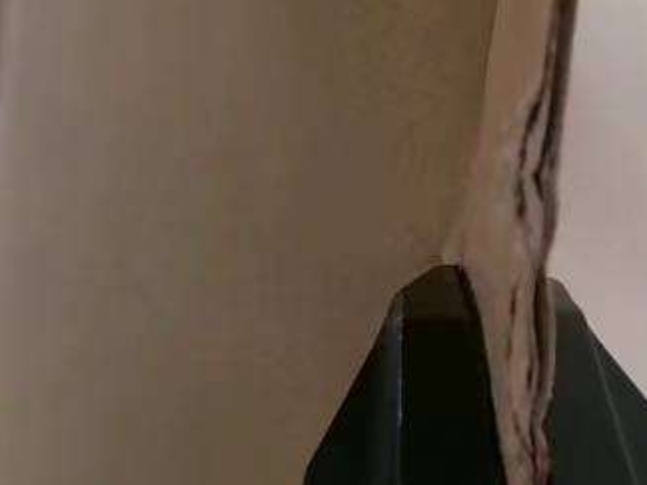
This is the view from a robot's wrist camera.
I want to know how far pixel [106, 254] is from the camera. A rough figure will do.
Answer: Close to 13 cm.
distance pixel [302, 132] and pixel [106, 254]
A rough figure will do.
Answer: Looks like 4 cm.
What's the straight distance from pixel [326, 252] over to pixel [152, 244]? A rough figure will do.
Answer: About 3 cm apart.
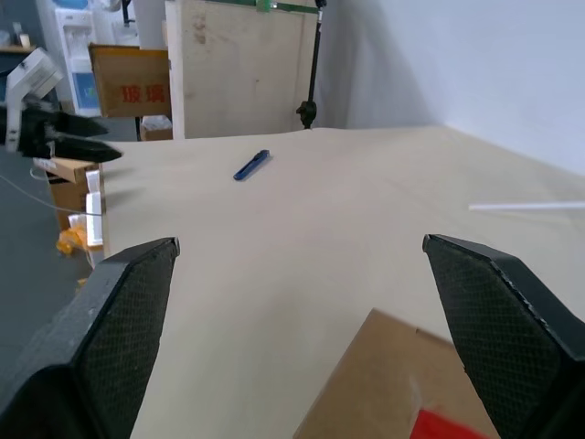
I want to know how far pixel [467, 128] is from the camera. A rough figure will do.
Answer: Close to 85 cm.
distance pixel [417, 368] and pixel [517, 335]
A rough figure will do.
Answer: Looks like 13 cm.
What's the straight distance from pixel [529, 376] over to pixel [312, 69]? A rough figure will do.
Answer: About 105 cm apart.
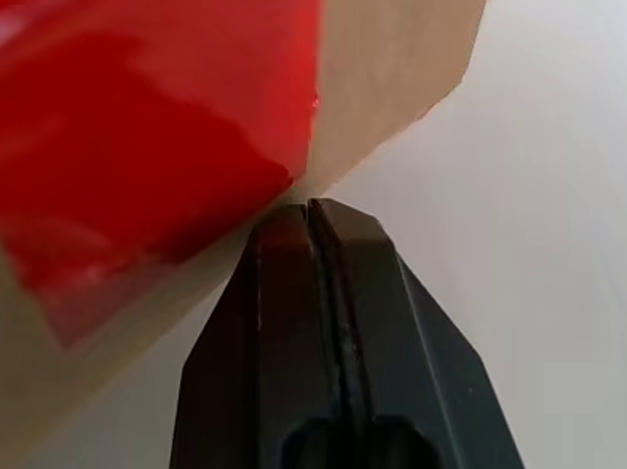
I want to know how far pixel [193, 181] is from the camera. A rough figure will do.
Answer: Close to 7 cm.
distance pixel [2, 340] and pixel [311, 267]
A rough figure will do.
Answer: Looks like 3 cm.
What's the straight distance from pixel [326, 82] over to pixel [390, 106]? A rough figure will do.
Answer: About 2 cm apart.
